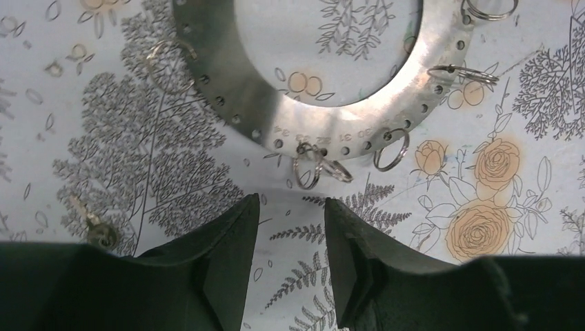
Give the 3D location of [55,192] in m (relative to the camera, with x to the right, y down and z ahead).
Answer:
(-0.117, 0.011, 0.144)

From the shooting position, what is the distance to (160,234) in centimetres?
15.4

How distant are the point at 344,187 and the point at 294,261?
50 mm

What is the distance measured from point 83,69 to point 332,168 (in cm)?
12.5

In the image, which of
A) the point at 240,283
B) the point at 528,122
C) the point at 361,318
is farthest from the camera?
the point at 528,122

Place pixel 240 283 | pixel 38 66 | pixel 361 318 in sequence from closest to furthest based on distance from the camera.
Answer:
pixel 361 318 < pixel 240 283 < pixel 38 66

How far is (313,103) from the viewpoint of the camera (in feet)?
0.479

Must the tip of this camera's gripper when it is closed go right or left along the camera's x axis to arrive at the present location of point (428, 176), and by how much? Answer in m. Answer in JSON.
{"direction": "right", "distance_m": 0.075}

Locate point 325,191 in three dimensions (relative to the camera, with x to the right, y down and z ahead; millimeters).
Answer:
(17, 12, 157)

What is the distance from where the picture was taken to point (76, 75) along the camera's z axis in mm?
133

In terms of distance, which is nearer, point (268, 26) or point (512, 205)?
point (268, 26)

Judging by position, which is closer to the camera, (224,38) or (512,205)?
(224,38)

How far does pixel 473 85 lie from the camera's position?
151mm

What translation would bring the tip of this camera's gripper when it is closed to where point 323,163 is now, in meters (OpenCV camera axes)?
(0.018, -0.021, 0.004)

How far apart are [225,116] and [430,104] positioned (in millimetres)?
102

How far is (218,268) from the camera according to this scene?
7.5cm

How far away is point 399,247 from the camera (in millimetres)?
85

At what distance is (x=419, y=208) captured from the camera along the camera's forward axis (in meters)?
0.164

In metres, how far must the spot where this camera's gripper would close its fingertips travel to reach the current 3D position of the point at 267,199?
0.013

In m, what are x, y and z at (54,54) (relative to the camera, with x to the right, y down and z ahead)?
(-0.106, -0.051, 0.130)

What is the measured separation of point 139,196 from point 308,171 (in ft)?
0.284

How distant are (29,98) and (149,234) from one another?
0.271 ft

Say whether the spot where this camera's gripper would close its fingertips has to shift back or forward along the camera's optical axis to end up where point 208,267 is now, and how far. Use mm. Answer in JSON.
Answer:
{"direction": "back", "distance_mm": 83}

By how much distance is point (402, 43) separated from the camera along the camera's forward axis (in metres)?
0.143

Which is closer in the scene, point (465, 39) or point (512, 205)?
point (465, 39)

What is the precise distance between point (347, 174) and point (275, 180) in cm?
3.8

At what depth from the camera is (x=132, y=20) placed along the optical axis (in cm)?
13.0
